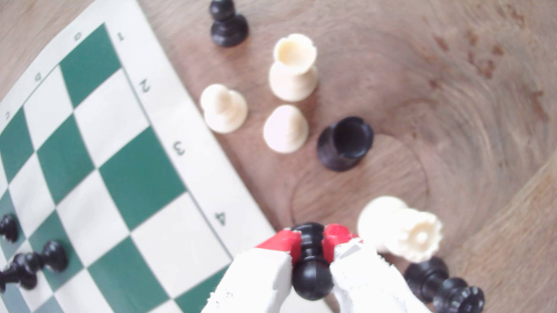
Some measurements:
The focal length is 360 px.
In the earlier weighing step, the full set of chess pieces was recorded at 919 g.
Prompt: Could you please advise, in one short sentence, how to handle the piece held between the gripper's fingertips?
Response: Keep a gentle, steady grip and lower it slowly so that it doesn't slip or knock over other pieces.

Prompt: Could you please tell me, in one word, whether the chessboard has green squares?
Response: Yes

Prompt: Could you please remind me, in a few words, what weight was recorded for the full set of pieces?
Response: It was 919 g.

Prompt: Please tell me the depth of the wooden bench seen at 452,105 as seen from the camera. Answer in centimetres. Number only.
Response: 16.0

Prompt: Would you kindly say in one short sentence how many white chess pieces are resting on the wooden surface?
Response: There are four white chess pieces on the wooden surface.

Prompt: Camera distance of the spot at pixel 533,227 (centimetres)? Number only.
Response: 15.5

